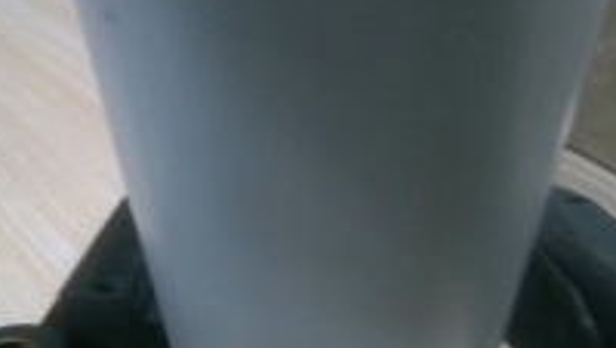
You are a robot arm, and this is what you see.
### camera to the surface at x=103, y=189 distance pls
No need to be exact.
22 centimeters

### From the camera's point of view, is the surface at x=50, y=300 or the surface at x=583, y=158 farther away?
The surface at x=583, y=158

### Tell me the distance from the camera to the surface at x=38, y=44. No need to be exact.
28 centimeters

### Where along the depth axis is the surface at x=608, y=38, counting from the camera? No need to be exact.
19 centimeters

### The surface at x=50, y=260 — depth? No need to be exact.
20 centimeters

